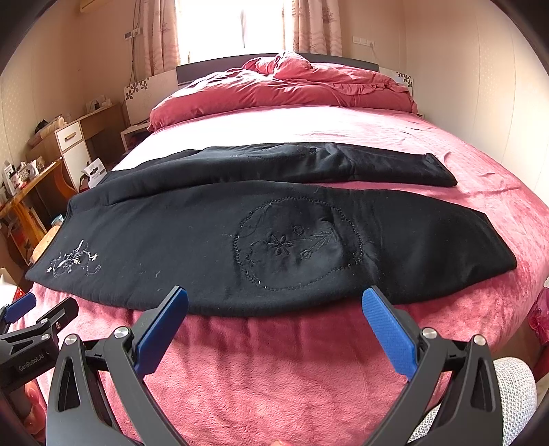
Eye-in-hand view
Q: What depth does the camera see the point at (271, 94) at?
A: 0.897 m.
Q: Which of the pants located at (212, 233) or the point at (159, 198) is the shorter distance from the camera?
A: The pants located at (212, 233).
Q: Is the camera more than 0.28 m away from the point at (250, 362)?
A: No.
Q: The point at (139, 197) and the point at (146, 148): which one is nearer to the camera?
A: The point at (139, 197).
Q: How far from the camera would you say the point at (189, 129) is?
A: 0.677 m.
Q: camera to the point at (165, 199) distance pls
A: 0.294 m.
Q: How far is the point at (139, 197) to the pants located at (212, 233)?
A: 0.182 m.
